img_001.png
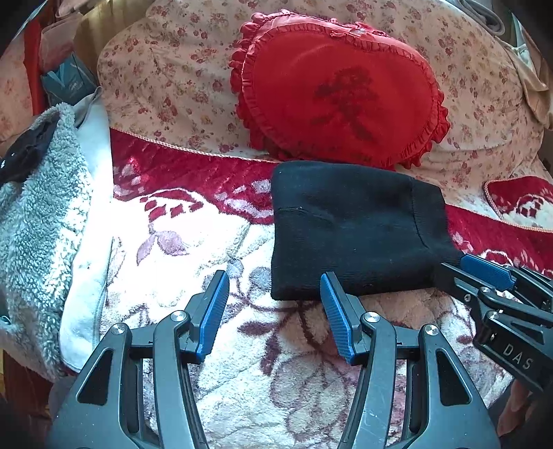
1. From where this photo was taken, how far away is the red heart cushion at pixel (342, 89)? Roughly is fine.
About 11 in
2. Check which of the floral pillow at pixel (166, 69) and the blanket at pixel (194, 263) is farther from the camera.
The floral pillow
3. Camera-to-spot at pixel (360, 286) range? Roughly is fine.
About 6 in
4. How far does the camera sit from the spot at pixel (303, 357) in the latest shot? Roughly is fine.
About 6 in
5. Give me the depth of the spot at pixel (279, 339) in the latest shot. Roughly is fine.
About 7 in
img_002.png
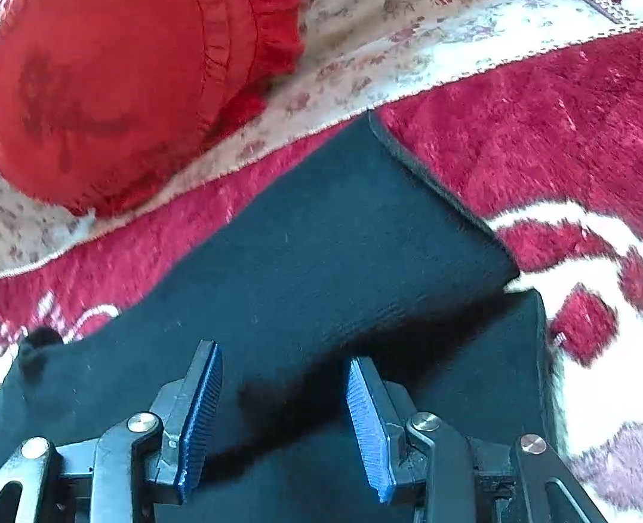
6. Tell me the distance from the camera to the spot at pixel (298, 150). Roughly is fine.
About 8 in
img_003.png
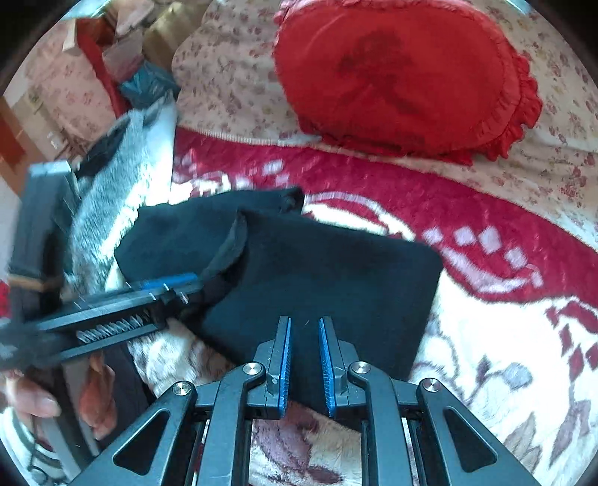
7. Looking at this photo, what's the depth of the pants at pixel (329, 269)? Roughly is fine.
About 6 in
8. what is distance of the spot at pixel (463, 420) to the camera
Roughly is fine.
About 2 in
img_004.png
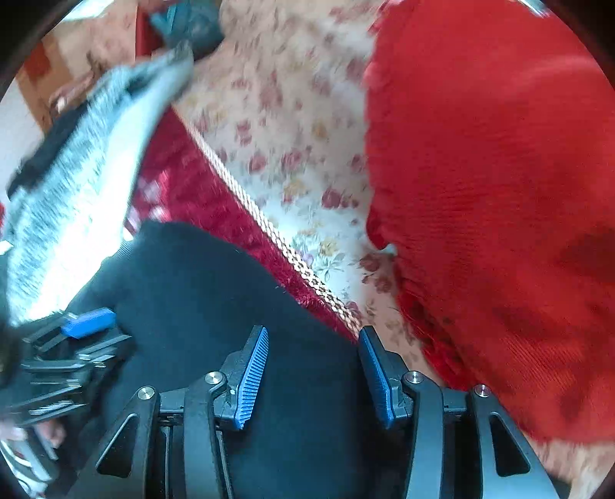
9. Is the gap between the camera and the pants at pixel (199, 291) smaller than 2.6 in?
No
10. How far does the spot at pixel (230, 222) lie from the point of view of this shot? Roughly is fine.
About 8 in
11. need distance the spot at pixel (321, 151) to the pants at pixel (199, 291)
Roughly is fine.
About 8 in
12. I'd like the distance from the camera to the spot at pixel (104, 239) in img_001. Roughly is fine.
About 9 in
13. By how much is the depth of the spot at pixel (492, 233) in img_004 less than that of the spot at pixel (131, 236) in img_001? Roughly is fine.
7 in
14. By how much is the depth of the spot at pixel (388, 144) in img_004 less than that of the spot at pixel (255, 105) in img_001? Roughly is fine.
9 in
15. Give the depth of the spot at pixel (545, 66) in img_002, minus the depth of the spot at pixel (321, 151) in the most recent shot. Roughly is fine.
-4 in
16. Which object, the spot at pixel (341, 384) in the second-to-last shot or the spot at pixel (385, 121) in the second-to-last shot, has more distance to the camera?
The spot at pixel (385, 121) in the second-to-last shot
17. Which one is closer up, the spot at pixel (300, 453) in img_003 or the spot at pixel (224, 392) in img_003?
The spot at pixel (224, 392) in img_003
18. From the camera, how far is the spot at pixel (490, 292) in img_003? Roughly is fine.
About 5 in
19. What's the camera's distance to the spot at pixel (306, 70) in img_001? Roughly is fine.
About 10 in
